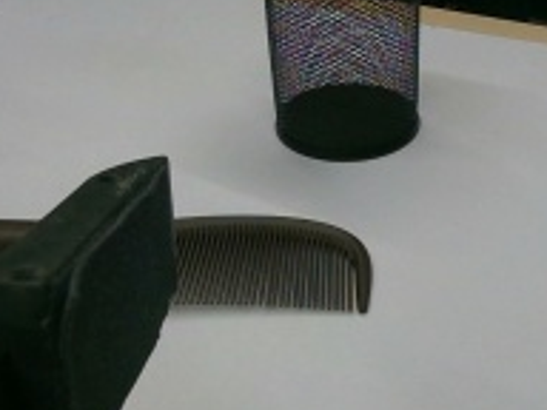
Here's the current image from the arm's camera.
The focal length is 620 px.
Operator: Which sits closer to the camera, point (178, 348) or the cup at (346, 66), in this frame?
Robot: point (178, 348)
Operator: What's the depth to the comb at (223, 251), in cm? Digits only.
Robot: 26.7
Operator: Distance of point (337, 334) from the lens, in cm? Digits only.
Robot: 23.1
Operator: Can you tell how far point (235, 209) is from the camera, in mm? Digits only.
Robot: 300
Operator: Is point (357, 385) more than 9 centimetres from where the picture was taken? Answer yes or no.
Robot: Yes
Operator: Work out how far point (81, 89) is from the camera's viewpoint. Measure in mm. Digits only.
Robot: 425
